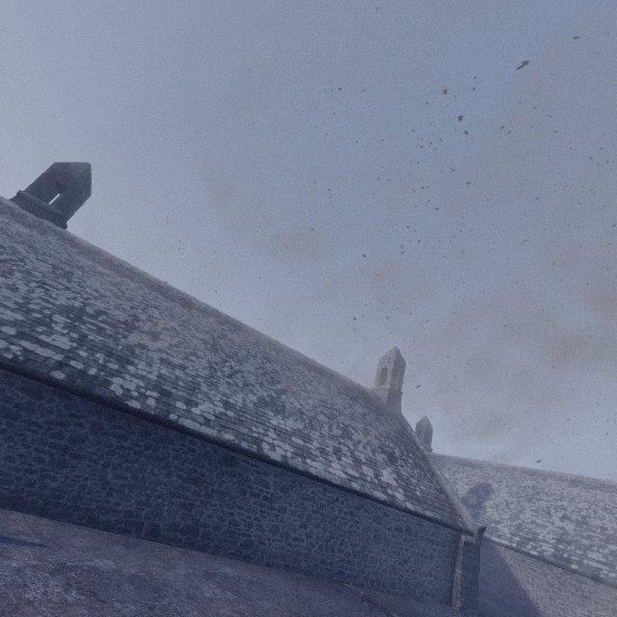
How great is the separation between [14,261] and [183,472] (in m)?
9.70

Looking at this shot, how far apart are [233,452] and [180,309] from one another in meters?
8.14

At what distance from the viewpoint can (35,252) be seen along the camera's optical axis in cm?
1238

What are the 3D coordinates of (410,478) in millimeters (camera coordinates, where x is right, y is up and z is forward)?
(4912, -8217, 14898)

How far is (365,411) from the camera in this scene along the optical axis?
18250 millimetres

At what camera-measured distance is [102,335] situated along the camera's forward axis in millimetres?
10438

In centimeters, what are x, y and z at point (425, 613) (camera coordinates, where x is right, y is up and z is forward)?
(407, -1059, 1071)

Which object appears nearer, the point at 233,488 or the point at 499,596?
the point at 233,488

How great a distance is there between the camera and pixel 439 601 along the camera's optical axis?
12.6m

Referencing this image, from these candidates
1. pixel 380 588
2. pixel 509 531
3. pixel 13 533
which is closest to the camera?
pixel 13 533

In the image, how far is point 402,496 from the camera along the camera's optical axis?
1323cm

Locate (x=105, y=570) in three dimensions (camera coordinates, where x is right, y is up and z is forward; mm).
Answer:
(-4021, -5187, 6113)

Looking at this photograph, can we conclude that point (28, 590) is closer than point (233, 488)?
Yes

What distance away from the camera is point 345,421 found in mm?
15688

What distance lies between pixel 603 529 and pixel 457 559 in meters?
13.0

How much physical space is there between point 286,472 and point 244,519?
6.14ft

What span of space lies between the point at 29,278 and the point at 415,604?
18126mm

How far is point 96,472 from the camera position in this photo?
26.8 feet

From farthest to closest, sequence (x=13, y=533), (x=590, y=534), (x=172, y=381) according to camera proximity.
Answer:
(x=590, y=534) > (x=172, y=381) > (x=13, y=533)

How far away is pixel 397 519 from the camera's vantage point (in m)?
12.6

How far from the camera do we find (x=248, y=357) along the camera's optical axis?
1531cm

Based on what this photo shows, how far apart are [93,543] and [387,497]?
32.8 feet
